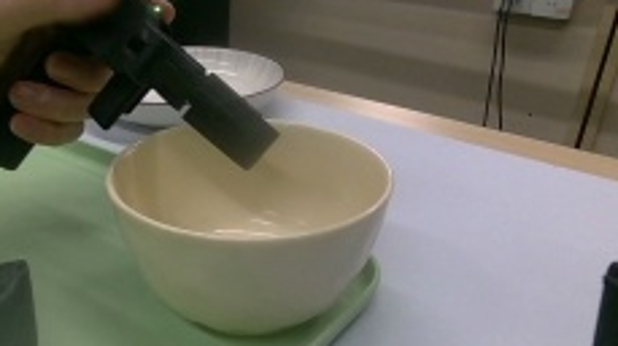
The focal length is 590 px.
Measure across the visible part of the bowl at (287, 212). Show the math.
True span ≈ 10.2 cm
Opposite edges: (122, 235), (381, 220)
Span in the image = √((381 − 122)² + (235 − 220)²) = 259 px
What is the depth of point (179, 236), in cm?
21.1
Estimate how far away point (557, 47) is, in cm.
137.6
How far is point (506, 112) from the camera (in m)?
1.503
